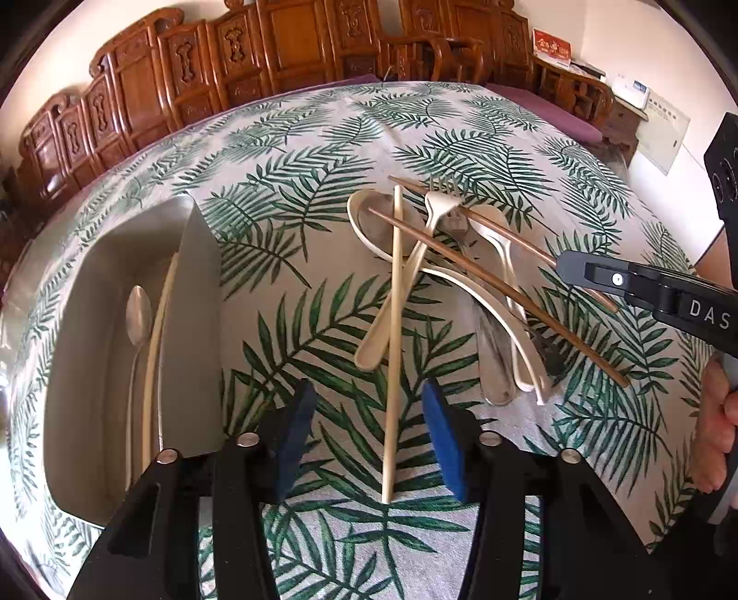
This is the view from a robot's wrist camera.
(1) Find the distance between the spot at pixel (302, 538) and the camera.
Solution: 4.0 inches
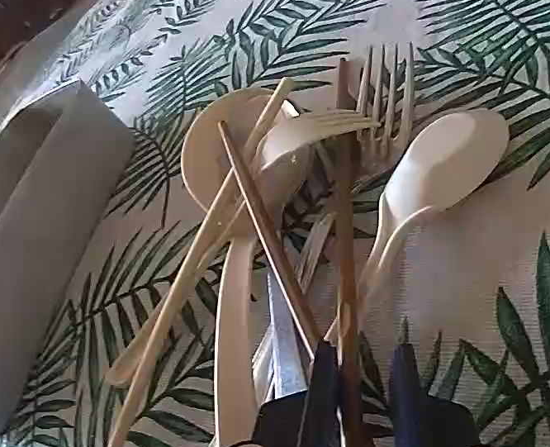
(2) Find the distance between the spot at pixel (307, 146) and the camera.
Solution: 7.4 inches
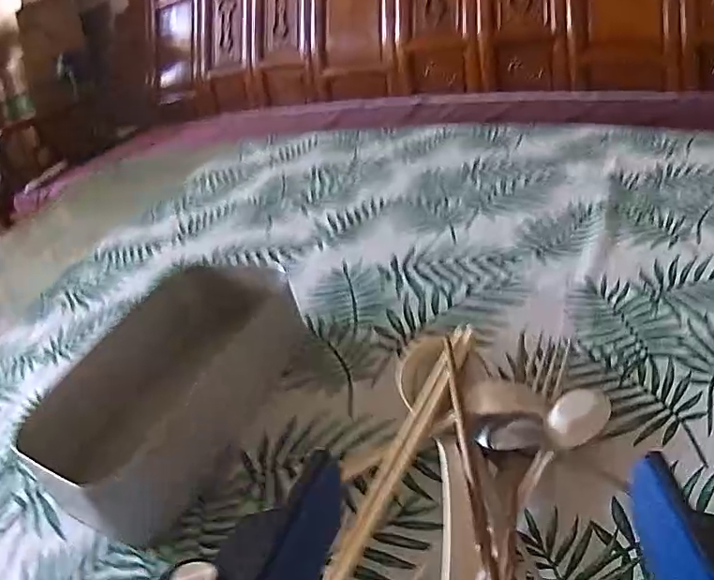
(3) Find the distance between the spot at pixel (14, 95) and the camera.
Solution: 70.1 inches
